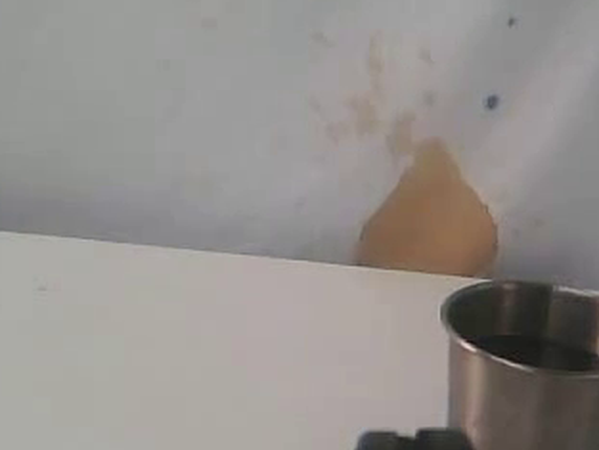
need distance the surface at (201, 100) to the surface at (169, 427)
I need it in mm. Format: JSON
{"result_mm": 306}

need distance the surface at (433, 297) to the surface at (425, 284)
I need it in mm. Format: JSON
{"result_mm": 25}

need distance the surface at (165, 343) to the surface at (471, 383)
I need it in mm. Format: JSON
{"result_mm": 285}

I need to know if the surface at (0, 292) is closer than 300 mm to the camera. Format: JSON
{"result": false}

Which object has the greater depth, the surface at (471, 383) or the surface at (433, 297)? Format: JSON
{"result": "surface at (433, 297)"}

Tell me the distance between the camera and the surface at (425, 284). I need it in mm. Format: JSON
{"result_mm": 720}

